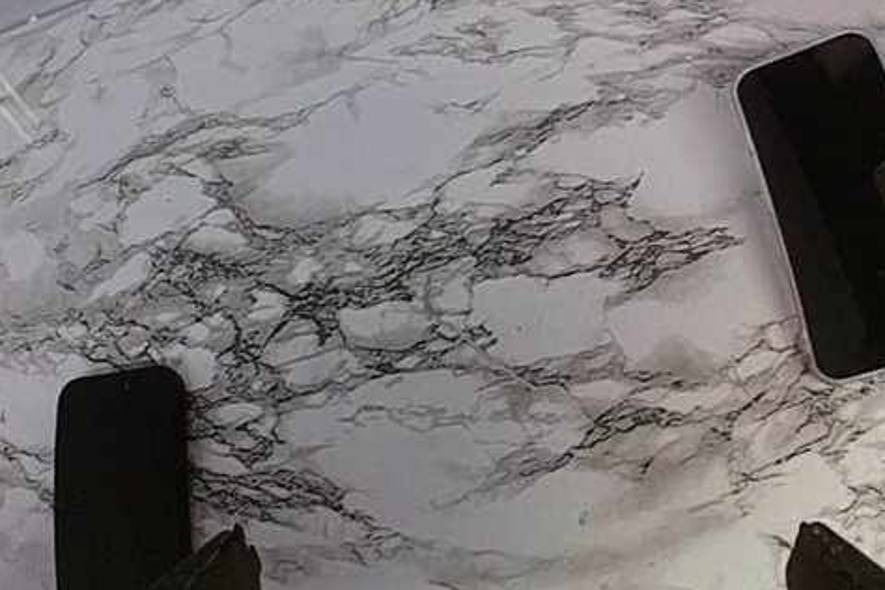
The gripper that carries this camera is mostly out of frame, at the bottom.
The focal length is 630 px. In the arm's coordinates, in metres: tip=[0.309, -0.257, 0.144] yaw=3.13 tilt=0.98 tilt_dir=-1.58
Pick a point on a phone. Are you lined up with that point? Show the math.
Phone: pixel (880, 284)
Going straight down, the gripper lands at: (524, 585)
Error right in the image ~ 0.156 m
Error up in the image ~ 0.108 m
Image right, in the arm's axes = (cos(yaw), sin(yaw)) = (cos(3.13), sin(3.13)) = (-1.000, 0.012)
Image up, in the arm's axes = (-sin(yaw), cos(yaw)) = (-0.012, -1.000)
Move = error right * image right + error up * image up = 0.156 * (-1.000, 0.012) + 0.108 * (-0.012, -1.000) = (-0.157, -0.106) m
Target = tip + move = (0.309, -0.257) + (-0.157, -0.106) = (0.152, -0.363) m
Distance to move = sqrt((-0.157)**2 + (-0.106)**2) = 0.189 m
Lined up (within 0.02 m)? 0.189 >= 0.02, so no
